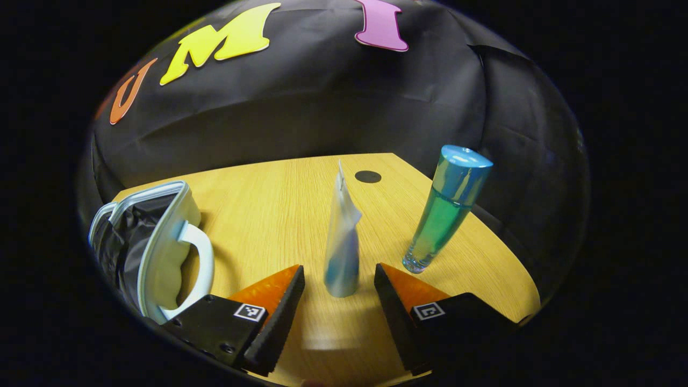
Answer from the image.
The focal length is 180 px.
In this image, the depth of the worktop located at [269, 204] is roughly 9.7 inches.
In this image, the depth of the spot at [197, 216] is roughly 7.2 inches.
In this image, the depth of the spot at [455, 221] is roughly 3.9 inches.
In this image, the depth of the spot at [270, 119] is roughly 12.7 inches.
